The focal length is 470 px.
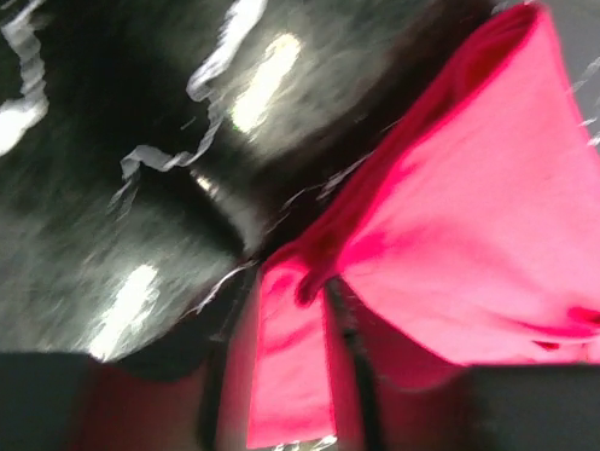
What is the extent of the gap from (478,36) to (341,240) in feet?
0.23

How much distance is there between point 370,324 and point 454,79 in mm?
76

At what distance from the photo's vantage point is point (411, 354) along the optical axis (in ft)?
0.27

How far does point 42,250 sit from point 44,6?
0.06 metres

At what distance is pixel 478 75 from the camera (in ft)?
0.41

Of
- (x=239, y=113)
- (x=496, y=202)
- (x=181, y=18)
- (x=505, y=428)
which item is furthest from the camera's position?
(x=496, y=202)

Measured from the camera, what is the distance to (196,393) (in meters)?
0.06

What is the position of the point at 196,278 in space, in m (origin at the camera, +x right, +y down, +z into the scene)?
(-0.033, 0.017, 0.148)

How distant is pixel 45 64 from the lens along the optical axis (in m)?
0.09

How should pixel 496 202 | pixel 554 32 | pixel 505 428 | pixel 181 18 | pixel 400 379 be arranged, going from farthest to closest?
1. pixel 496 202
2. pixel 554 32
3. pixel 181 18
4. pixel 400 379
5. pixel 505 428

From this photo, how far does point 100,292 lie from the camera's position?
13.2 cm

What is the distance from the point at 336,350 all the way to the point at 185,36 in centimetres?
7.5

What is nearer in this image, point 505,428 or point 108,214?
point 505,428

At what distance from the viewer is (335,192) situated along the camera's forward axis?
0.15m

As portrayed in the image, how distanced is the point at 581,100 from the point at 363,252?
0.11m

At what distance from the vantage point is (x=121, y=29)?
88 millimetres

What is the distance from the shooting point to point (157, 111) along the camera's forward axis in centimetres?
10.3

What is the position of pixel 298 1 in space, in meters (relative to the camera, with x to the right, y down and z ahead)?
(0.000, -0.049, 0.101)

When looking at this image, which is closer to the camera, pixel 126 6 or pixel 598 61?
pixel 126 6

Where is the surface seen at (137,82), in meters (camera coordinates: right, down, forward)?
(-0.034, -0.030, 0.096)

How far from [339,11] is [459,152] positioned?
0.249 ft

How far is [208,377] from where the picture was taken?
68 millimetres
